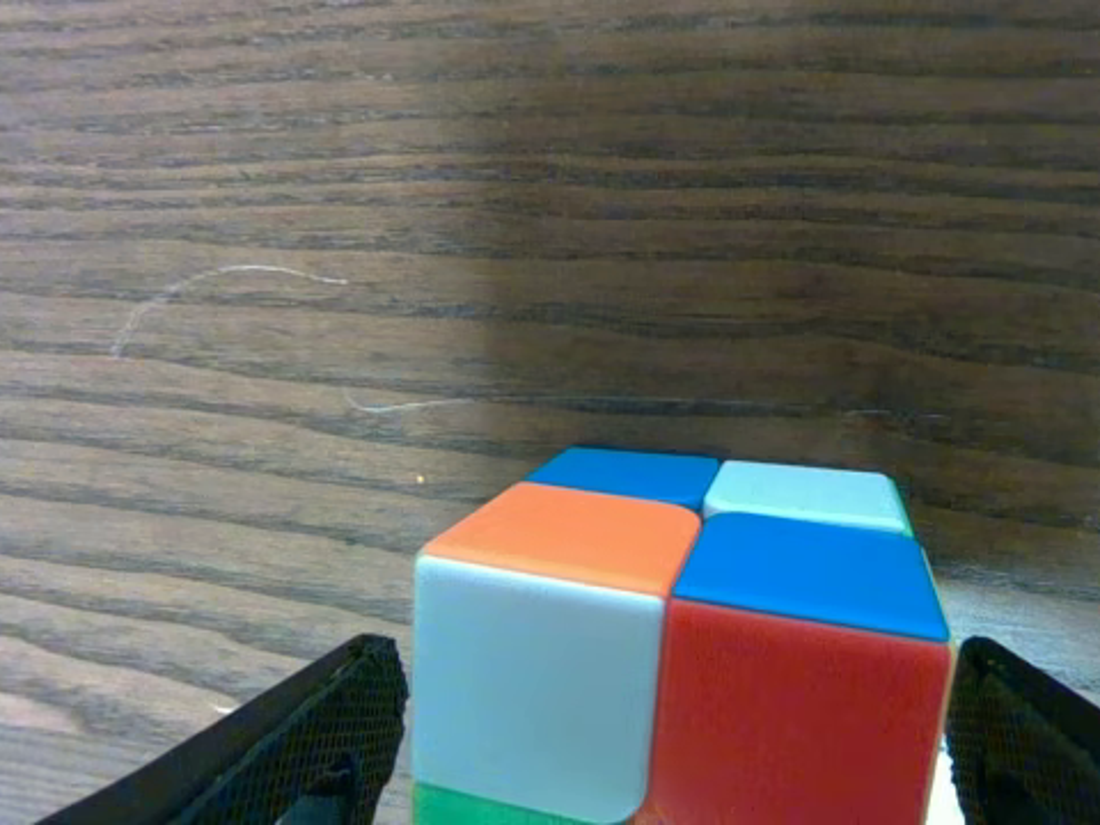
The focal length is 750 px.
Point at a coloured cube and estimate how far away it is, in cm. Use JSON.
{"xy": [686, 668], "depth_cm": 6.7}
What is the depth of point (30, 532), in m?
0.144
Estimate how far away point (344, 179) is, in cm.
11.8
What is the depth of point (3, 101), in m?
0.129
